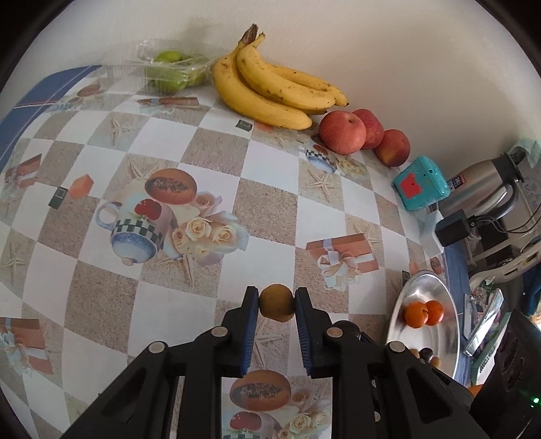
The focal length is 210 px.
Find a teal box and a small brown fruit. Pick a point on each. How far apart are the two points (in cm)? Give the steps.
Teal box: at (421, 184), depth ≈ 28.8 cm
Small brown fruit: at (276, 303), depth ≈ 12.1 cm
Difference across the image ≈ 28.9 cm
Depth difference = 28.8 - 12.1 = 16.7 cm
Straight-line distance = √(difference across the image² + depth difference²) = √(28.9² + 16.7²) = 33.4 cm
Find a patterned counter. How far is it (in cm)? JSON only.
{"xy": [216, 142], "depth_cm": 21.9}
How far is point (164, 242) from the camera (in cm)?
16.0
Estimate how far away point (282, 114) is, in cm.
25.0
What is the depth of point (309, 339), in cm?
8.0
